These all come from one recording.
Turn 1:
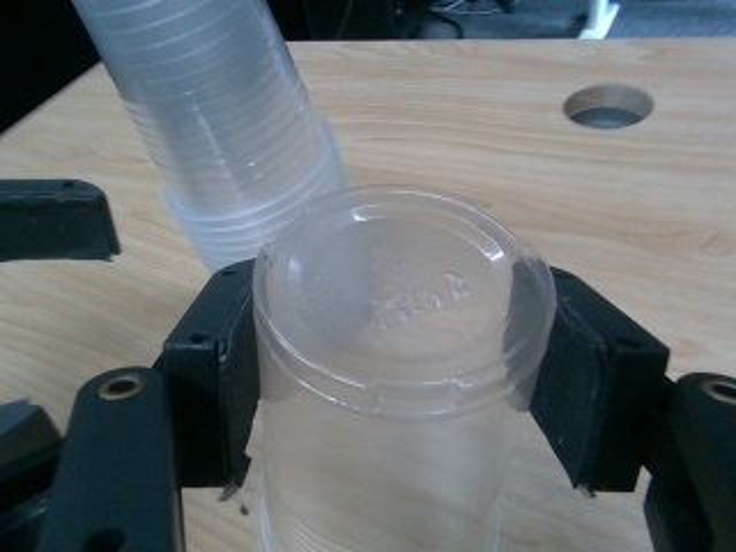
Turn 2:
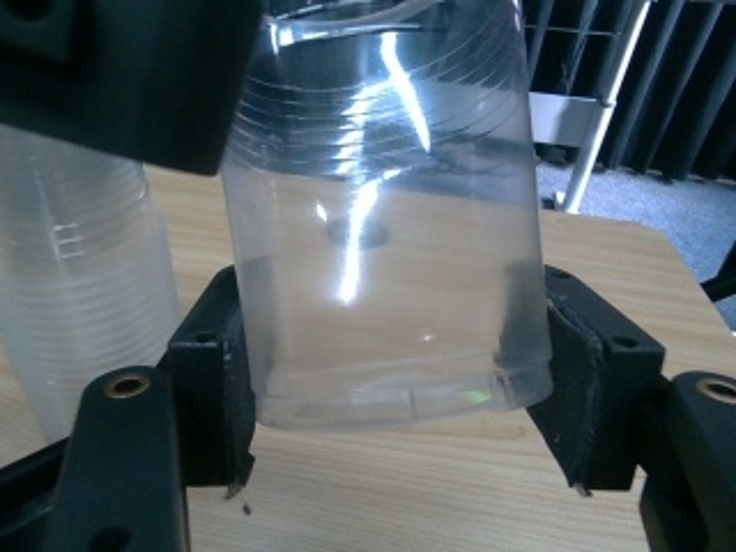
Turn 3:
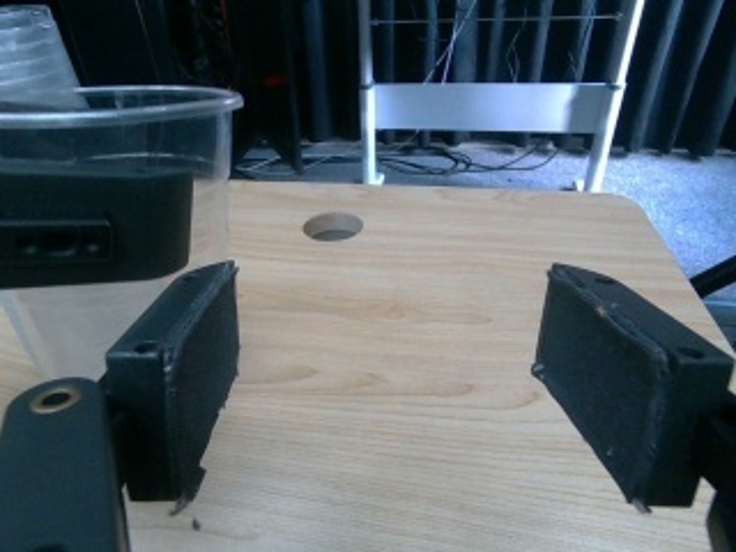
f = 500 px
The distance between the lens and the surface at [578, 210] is 42 cm.
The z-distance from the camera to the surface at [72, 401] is 6 cm.
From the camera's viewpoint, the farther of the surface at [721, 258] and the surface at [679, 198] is the surface at [679, 198].
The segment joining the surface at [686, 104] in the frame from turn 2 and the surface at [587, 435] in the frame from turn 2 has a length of 226 cm.
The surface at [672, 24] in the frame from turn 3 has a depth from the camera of 177 cm.
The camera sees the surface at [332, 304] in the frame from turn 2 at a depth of 7 cm.
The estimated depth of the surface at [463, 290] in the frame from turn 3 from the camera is 34 cm.
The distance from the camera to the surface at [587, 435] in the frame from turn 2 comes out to 8 cm.
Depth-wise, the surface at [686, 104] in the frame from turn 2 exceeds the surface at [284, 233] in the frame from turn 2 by 183 cm.
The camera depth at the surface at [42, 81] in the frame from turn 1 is 105 cm.
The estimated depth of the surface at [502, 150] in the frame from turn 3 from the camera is 212 cm.
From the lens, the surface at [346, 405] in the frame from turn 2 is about 7 cm away.
